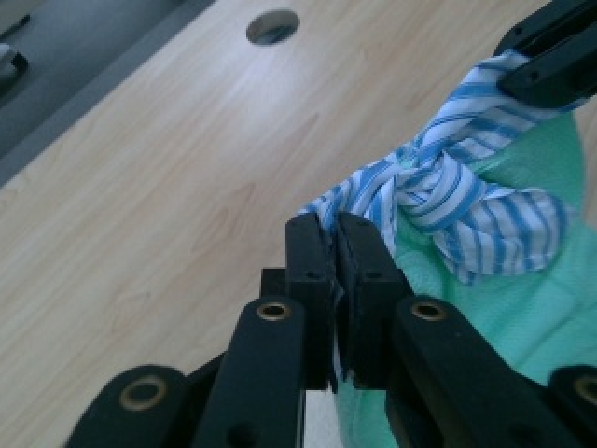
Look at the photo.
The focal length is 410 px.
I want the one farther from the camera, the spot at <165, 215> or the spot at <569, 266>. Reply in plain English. The spot at <165, 215> sits farther back.
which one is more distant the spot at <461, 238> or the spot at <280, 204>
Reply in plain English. The spot at <280, 204>.
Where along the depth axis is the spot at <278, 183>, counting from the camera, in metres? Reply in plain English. The camera is 0.271 metres from the spot at <278, 183>.
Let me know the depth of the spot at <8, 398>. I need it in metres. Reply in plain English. About 0.233 metres from the camera.
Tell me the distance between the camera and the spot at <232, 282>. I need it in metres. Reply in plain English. Roughly 0.243 metres from the viewpoint.
